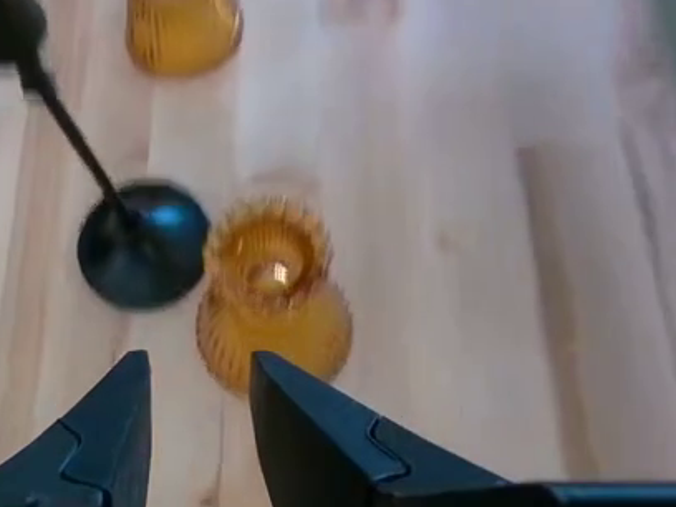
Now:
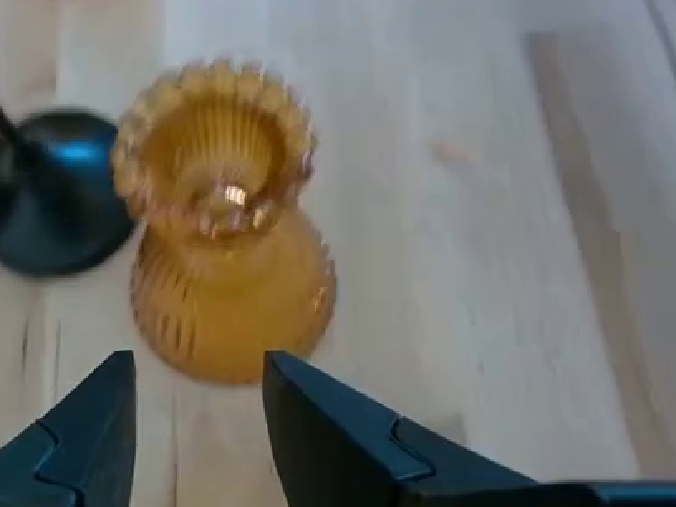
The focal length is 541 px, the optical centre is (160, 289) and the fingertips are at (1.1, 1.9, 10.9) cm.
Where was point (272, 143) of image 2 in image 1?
[305, 252]
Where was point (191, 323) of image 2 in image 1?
[241, 357]
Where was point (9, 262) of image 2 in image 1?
[105, 294]
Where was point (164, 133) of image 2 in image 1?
[235, 239]
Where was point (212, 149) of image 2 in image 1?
[266, 249]
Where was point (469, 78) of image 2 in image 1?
[471, 180]
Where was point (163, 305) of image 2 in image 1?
[221, 341]
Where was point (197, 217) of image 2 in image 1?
[254, 297]
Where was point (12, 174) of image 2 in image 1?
[113, 230]
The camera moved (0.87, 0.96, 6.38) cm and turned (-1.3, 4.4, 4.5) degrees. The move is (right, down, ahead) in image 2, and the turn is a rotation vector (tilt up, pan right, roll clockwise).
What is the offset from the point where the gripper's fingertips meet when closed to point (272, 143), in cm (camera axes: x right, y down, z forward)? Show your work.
In image 1: (305, 252)
Lens distortion: small
Corrected for the turn = (305, 252) rotated by (1.3, -4.4, -4.5) degrees = (258, 231)
Parallax in y = 231 - 143 = 88 px
Pixels from centre = 231 - 289 = -58 px
Depth = (focal length · move down - pixels from centre · move ahead) / parallax = (541 · 0.96 - (-58) · 6.38) / 88 = (519.36 - (-370.04)) / 88 = 889.4 / 88 = 10.1 cm
Right of the camera = (x - centre x) · depth / focal length = (272 - 160) · 10.1 / 541 = 2.1 cm
Down from the camera = (y - centre y) · depth / focal length = (143 - 289) · 10.1 / 541 = -2.7 cm
From the fingertips = (right, down, depth) - fingertips = (2.1, -2.7, 10.1) - (1.1, 1.9, 10.9) = (1.0, -4.6, -0.8) cm
Would the fingertips close on that exact spot? no
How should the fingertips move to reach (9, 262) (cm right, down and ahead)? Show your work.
In image 1: (105, 294)
Lens distortion: small
Corrected for the turn = (105, 294) rotated by (1.3, -4.4, -4.5) degrees = (63, 288)
Parallax in x = 63 - 9 = 54 px
Pixels from centre = 63 - 160 = -97 px
Depth = (focal length · move right - pixels from centre · move ahead) / parallax = (541 · 0.87 - (-97) · 6.38) / 54 = (470.67 - (-618.86)) / 54 = 1089.53 / 54 = 20.2 cm
Right of the camera = (x - centre x) · depth / focal length = (9 - 160) · 20.2 / 541 = -5.6 cm
Down from the camera = (y - centre y) · depth / focal length = (262 - 289) · 20.2 / 541 = -1.0 cm
From the fingertips = (right, down, depth) - fingertips = (-5.6, -1.0, 20.2) - (1.1, 1.9, 10.9) = (-6.7, -2.9, 9.3) cm
Would the fingertips close on that exact spot? no
